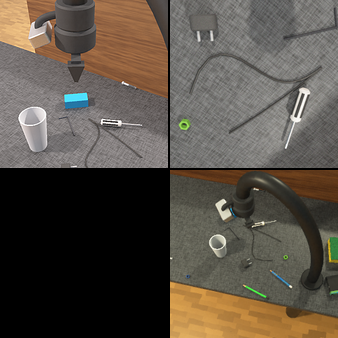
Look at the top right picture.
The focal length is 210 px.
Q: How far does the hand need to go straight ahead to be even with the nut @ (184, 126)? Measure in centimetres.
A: 23.9 cm
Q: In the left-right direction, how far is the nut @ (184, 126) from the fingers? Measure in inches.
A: 4.9 in left
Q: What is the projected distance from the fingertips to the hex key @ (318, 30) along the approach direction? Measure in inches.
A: 9.9 in
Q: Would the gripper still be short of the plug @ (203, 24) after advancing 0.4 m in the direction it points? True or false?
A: false
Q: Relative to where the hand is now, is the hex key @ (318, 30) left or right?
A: right
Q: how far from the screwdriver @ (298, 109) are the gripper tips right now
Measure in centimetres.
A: 26.0 cm
